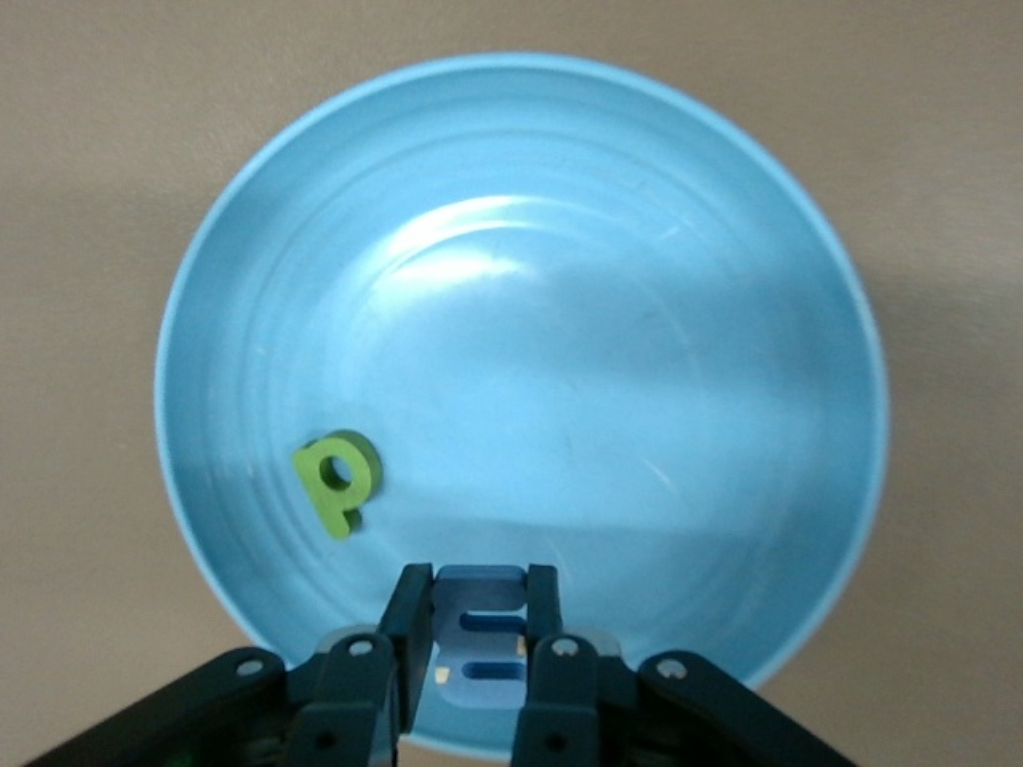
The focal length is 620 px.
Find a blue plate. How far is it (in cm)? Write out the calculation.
Location: (520, 267)
Edge pixels: (159, 346), (884, 381)
Apparent span = √((884 − 159)² + (381 − 346)²) = 726 px
Real span ≈ 19.0 cm
Depth = focal length × real span ÷ apparent span = 620 × 19.0 ÷ 726 = 16.2 cm
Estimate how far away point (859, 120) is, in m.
0.166
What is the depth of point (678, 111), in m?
0.144
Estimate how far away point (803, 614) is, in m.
0.170
